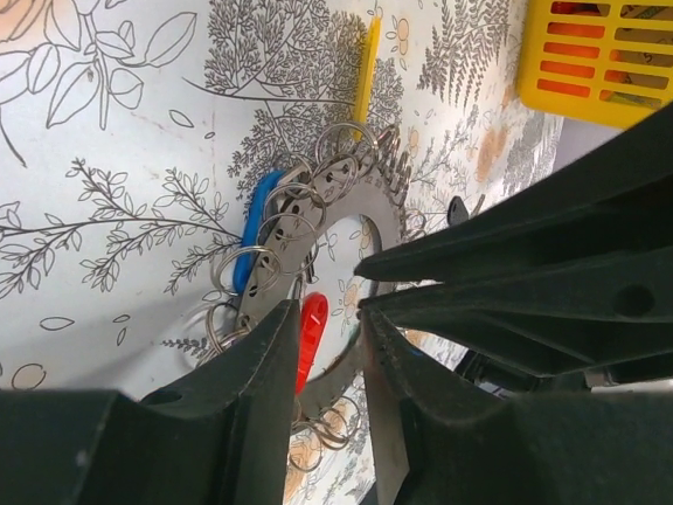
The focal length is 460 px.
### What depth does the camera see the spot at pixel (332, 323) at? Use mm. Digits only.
234

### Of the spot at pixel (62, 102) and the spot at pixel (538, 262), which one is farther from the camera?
spot at pixel (538, 262)

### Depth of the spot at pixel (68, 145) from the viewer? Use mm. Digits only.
104

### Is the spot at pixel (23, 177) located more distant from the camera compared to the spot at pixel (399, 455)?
Yes.

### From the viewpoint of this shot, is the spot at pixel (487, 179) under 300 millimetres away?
No.

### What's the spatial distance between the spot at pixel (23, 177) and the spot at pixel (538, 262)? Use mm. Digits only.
149

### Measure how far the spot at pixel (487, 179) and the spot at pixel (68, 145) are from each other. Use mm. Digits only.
365

